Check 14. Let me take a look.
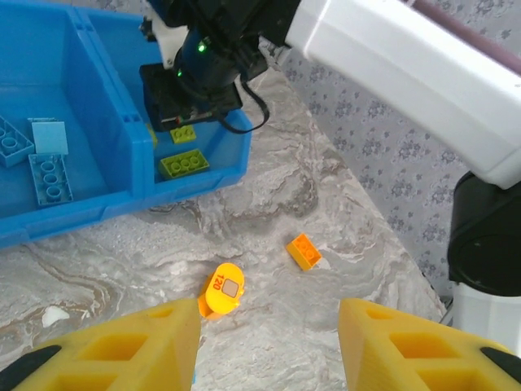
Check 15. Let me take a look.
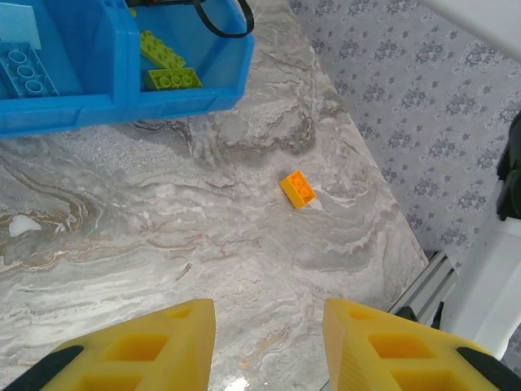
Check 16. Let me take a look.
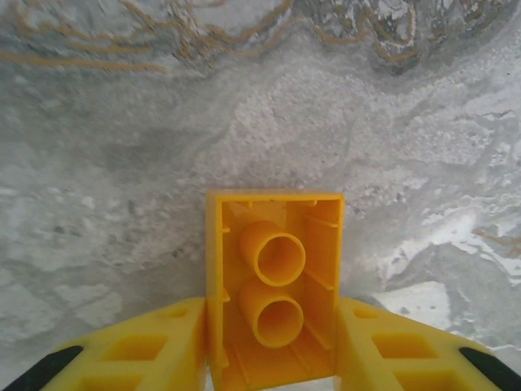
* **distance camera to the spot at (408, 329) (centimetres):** 7
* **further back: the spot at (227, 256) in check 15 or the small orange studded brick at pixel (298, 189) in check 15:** small orange studded brick at pixel (298, 189) in check 15
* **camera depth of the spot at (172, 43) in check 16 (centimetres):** 9
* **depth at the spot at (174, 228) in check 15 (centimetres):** 35
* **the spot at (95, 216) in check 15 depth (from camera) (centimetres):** 31
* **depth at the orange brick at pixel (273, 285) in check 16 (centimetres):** 8
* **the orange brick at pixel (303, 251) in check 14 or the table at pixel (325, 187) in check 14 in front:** orange brick
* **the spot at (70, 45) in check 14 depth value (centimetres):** 37
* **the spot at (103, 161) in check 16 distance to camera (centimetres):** 8
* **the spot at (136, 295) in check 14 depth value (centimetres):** 35
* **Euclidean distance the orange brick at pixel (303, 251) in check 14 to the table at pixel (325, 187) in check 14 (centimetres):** 18
